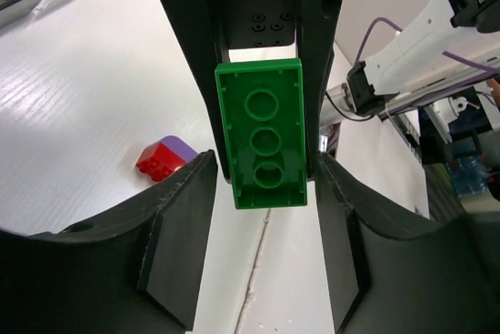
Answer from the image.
Query: An arm moving in from the image's left side grabs the first object it reaches horizontally. Which is it, the red lego at pixel (158, 161) or the long dark green lego at pixel (259, 92)?
Result: the red lego
Query: Turn the picture a quarter turn clockwise: would the long dark green lego at pixel (259, 92) be above or below the red lego at pixel (158, 161)?
Result: below
Query: If the robot collected items in top-down order as shown in the photo, which of the long dark green lego at pixel (259, 92) or the red lego at pixel (158, 161) would be collected earlier?
Result: the long dark green lego
Query: Towing the long dark green lego at pixel (259, 92) and the purple lego at pixel (170, 142) away from the lens together, is the long dark green lego at pixel (259, 92) the trailing one?
Result: yes
